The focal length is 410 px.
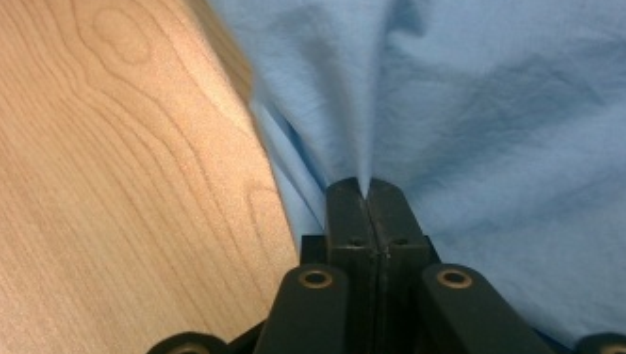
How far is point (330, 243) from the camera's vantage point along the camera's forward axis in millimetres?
79

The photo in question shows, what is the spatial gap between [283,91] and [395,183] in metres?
0.04

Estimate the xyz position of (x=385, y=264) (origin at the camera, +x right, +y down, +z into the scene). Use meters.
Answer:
(0.014, 0.017, 0.077)

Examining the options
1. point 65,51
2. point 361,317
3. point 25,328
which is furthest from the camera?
point 65,51

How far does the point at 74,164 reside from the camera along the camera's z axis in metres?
0.12

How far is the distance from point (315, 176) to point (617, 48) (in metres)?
0.10

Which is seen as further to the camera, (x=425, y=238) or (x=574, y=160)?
(x=574, y=160)

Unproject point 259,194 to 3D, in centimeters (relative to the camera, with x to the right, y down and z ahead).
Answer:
(-1.5, 0.5, 11.8)

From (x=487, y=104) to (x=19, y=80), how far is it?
139mm

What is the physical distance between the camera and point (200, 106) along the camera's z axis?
0.13 m

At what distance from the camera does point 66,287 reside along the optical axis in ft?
0.35

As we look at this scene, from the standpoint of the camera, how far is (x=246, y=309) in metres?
0.11

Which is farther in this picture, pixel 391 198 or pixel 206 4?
pixel 206 4

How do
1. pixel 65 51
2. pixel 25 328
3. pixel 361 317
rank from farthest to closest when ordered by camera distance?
pixel 65 51
pixel 25 328
pixel 361 317

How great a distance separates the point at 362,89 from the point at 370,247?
44 mm

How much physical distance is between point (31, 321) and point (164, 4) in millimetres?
103

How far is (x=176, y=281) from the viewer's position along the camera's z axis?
0.359ft

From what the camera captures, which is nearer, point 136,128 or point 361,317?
point 361,317

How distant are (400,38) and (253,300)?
3.35 inches

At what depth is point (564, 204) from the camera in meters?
0.11

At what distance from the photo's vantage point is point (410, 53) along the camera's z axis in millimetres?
117

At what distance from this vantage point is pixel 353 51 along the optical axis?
0.10m

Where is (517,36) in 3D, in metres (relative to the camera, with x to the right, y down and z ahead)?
(0.062, -0.042, 0.122)
